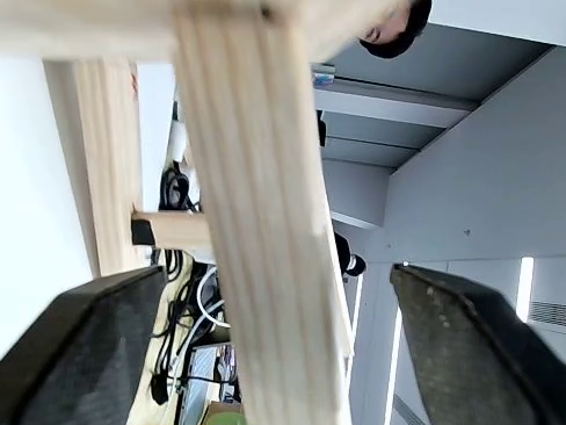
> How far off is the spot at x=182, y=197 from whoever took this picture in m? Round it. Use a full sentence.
The spot at x=182, y=197 sits 0.42 m from the camera.
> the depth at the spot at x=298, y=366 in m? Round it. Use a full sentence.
Seen from the camera, the spot at x=298, y=366 lies at a depth of 0.09 m.
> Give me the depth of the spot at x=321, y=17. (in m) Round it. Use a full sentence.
From where the picture was taken, the spot at x=321, y=17 is about 0.09 m away.
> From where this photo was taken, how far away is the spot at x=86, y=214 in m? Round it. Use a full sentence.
The camera sees the spot at x=86, y=214 at a depth of 0.25 m.
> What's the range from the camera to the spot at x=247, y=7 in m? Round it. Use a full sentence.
The spot at x=247, y=7 has a depth from the camera of 0.08 m.
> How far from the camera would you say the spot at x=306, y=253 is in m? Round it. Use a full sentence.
Looking through the camera, the spot at x=306, y=253 is about 0.08 m away.
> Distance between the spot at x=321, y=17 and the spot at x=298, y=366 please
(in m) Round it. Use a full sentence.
The straight-line distance between the spot at x=321, y=17 and the spot at x=298, y=366 is 0.09 m.
